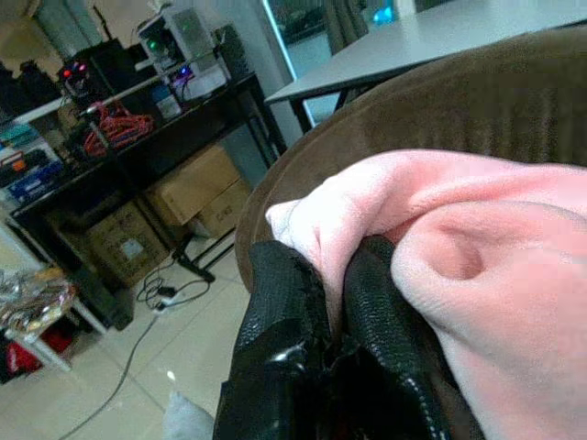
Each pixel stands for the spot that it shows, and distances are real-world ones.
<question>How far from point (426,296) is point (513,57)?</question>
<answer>617 millimeters</answer>
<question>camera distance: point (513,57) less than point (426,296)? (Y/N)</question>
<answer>N</answer>
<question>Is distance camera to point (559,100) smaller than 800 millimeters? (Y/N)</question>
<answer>Y</answer>
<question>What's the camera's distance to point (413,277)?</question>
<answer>65 millimeters</answer>
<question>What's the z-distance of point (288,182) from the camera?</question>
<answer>706 millimeters</answer>
